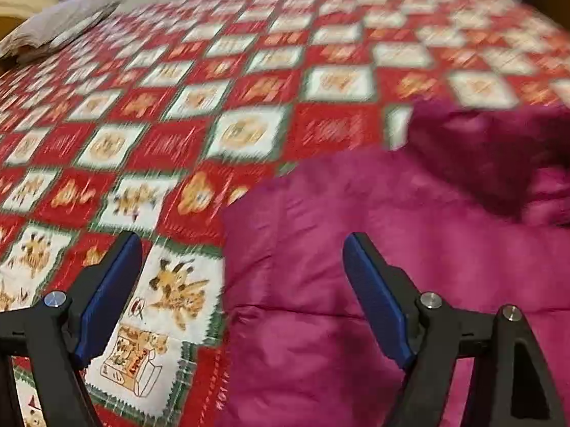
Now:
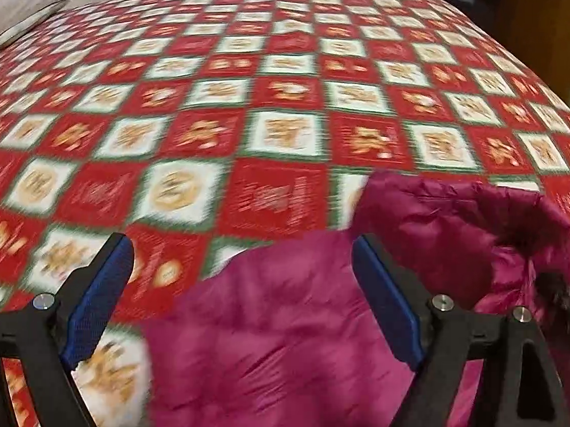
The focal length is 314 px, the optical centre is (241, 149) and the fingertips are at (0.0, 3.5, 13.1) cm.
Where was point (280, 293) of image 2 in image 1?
[345, 192]
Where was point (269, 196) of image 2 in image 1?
[329, 130]
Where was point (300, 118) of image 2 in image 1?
[350, 72]
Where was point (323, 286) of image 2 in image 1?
[383, 185]
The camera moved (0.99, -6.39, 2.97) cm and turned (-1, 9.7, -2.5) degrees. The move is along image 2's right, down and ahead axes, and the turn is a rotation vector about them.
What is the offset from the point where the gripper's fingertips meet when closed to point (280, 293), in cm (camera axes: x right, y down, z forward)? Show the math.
Same point in image 1: (345, 192)
Lens distortion: too large to triangulate
Depth by eye ~ 17.0 cm
Right of the camera ~ 2.3 cm
Down from the camera ~ 8.5 cm
Offset = (right, down, depth) - fingertips = (2.3, 8.5, 17.0) - (0.0, 3.5, 13.1) = (2.3, 5.0, 3.9) cm
Would the fingertips close on that exact spot? no
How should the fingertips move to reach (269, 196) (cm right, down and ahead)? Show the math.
Same point in image 1: (329, 130)
Lens distortion: small
Corrected for the turn = (329, 130) rotated by (1, -9.7, 2.5) degrees = (275, 128)
Shift in y = 128 - 196 = -68 px
Pixels from centre = 128 - 149 = -21 px
Depth = (focal length * move down - pixels from centre * move ahead) / shift = (314 * (-6.39) - (-21) * 2.97) / (-68) = (-2006.46 - (-62.37)) / (-68) = -1944.09 / (-68) = 28.6 cm
Right of the camera = (x - centre x) * depth / focal length = (269 - 241) * 28.6 / 314 = 2.6 cm
Down from the camera = (y - centre y) * depth / focal length = (196 - 149) * 28.6 / 314 = 4.3 cm
Offset = (right, down, depth) - fingertips = (2.6, 4.3, 28.6) - (0.0, 3.5, 13.1) = (2.6, 0.8, 15.5) cm
Would the fingertips close on that exact spot? no
